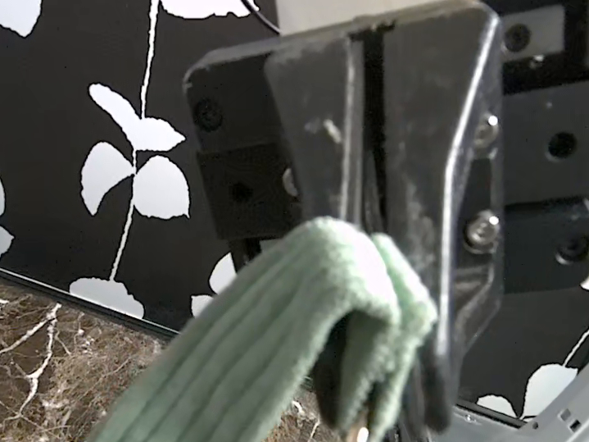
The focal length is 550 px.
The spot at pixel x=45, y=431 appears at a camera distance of 48 cm.
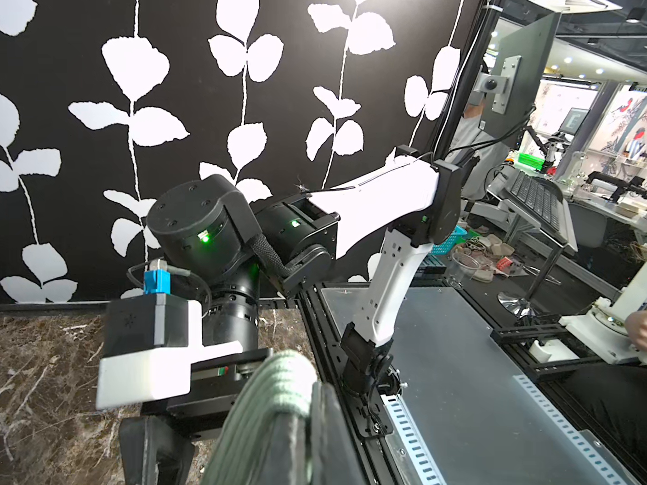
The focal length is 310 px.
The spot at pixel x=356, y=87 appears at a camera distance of 66 cm.
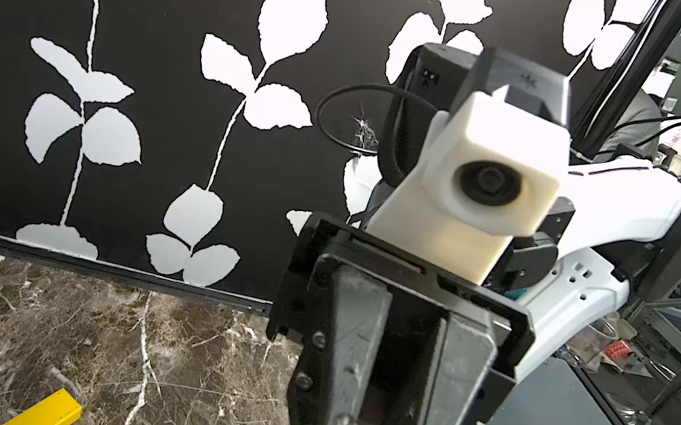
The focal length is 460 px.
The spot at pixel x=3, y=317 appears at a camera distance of 48 cm.
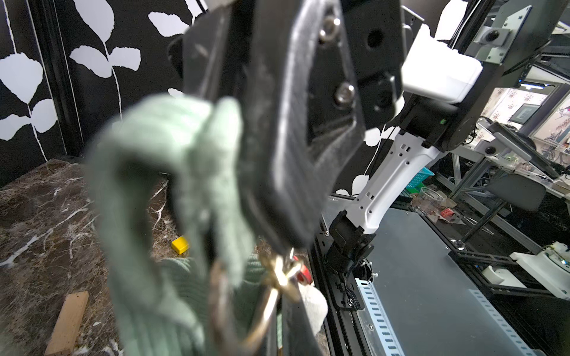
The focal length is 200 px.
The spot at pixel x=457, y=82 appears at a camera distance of 24 cm.
